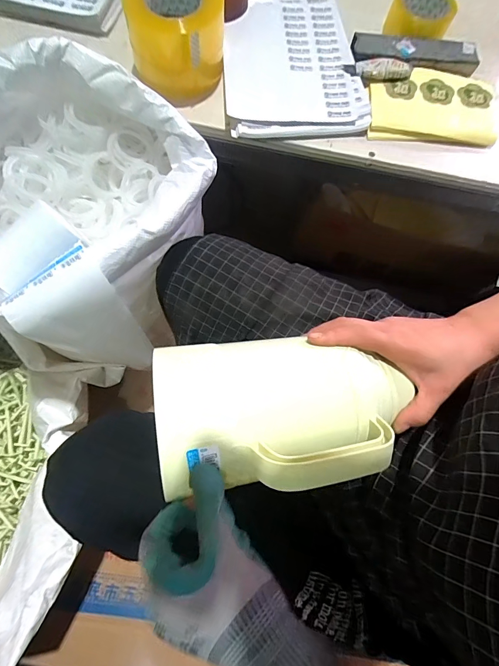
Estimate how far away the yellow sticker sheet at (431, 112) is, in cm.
54.2
